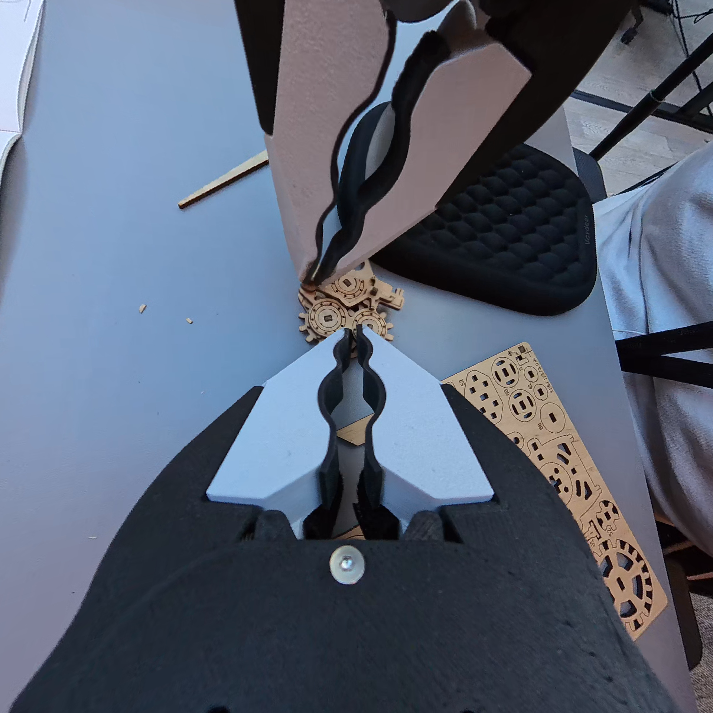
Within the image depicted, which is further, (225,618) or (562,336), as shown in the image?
(562,336)

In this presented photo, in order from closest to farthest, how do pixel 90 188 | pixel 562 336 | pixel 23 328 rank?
pixel 23 328, pixel 90 188, pixel 562 336

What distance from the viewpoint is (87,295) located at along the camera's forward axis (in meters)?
0.139

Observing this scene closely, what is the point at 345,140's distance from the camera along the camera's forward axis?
0.655ft

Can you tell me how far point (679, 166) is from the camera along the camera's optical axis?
23.1 cm

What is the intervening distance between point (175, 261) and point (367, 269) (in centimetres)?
10.1

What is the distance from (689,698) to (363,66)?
0.322 meters

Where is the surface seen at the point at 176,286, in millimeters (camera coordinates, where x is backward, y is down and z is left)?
(-150, -35, 90)

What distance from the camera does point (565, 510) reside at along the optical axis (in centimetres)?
6.2

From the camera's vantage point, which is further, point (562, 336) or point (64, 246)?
point (562, 336)

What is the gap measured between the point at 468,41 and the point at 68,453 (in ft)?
0.647

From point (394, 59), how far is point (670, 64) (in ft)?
9.781

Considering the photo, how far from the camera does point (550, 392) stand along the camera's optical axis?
186 mm

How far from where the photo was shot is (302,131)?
3.42 inches

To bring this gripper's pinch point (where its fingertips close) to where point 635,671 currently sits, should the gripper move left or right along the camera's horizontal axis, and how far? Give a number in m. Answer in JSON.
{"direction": "right", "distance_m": 0.040}

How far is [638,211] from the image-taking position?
9.94 inches

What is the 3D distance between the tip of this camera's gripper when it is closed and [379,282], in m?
0.032

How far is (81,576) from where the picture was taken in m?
0.115

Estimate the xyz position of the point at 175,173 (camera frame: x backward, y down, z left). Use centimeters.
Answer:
(-16.5, -10.1, 9.9)

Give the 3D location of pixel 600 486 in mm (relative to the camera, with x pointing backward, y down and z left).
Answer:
(-177, 77, -145)

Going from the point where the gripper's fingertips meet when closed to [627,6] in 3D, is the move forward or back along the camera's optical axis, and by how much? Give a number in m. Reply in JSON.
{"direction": "back", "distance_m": 0.083}

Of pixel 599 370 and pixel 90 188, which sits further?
pixel 599 370

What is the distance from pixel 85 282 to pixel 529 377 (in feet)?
0.799

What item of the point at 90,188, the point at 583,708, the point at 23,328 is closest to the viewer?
the point at 583,708

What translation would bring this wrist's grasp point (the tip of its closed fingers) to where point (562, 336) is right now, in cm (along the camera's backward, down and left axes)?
(-5.0, 0.1, -14.0)

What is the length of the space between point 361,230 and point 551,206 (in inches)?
6.66

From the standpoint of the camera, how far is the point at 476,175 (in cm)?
10.0
